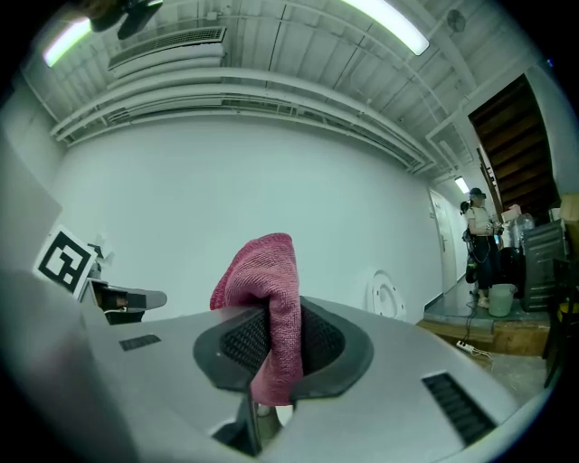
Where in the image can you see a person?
[477, 236]

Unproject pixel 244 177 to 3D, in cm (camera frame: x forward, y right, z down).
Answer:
(105.3, -36.3, -41.6)

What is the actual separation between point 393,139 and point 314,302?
2.192 metres

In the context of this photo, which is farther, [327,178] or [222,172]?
[327,178]

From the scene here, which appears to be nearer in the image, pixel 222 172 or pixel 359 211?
pixel 222 172

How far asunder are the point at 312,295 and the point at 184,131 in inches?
75.93

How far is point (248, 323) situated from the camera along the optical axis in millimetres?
65

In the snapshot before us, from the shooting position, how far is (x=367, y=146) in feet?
5.498

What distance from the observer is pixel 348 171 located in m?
1.393

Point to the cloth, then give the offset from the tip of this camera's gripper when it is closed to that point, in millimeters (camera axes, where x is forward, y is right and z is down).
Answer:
[286,312], offset (-27, 5, 1)

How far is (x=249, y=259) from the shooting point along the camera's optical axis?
0.096 meters

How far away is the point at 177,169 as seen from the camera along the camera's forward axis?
914 mm

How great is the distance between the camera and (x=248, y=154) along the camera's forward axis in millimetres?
1115

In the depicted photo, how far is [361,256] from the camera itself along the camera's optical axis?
115.6 cm

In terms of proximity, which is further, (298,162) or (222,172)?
(298,162)

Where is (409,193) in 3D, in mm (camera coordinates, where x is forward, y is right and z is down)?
(1698, 1878, -539)

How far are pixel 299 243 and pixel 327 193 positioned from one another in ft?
1.826

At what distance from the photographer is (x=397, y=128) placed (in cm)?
115.9

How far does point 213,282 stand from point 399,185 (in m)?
2.506
